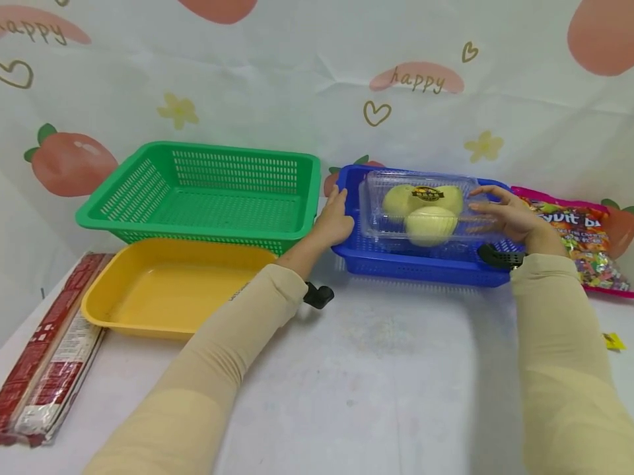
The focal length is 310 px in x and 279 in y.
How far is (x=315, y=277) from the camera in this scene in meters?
0.545

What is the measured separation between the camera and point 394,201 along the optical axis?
0.527m

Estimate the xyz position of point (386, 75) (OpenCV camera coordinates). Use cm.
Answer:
(11.4, -29.7, 50.0)

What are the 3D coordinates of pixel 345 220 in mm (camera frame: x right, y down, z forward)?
(44, -29, 464)

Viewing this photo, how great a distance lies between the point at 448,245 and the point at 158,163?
1.928ft

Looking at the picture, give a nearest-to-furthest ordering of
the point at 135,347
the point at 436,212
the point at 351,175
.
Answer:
the point at 135,347
the point at 436,212
the point at 351,175

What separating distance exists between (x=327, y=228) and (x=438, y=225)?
0.201m

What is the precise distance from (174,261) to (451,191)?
0.493 metres

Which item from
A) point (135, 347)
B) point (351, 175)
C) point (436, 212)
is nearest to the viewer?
point (135, 347)

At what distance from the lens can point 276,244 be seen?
0.518 meters

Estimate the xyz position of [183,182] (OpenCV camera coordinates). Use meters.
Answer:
(-0.283, -0.130, 0.688)

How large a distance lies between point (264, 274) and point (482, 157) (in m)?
0.515

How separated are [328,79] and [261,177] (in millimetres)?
262

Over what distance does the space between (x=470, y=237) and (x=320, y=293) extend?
27.2 cm

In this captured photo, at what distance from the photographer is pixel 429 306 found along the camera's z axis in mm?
508

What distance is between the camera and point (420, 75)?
498mm

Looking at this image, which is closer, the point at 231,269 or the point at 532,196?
the point at 231,269

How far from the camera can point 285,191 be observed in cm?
69.4

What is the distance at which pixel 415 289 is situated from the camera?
0.531 meters

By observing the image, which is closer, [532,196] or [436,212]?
[436,212]

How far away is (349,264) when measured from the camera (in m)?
0.514

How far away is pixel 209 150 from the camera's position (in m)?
0.631
